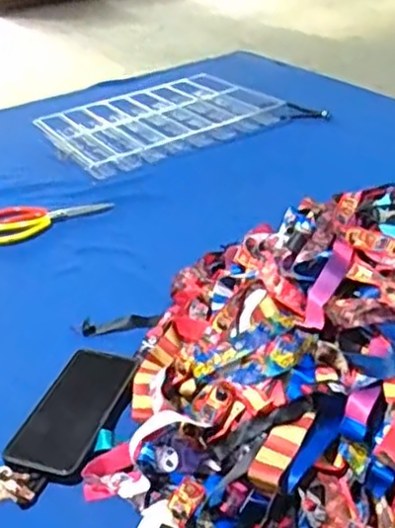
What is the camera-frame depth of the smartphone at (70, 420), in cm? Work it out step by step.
Edges: (118, 355), (33, 470)
Real size parallel to the image plane ≈ 14.2 cm
Size in the image = √((118 - 33)² + (470 - 355)²) = 143 px
Focal length ≈ 680 px
Depth = focal length · real size / size in the image = 680 · 14.2 / 143 = 67.5 cm
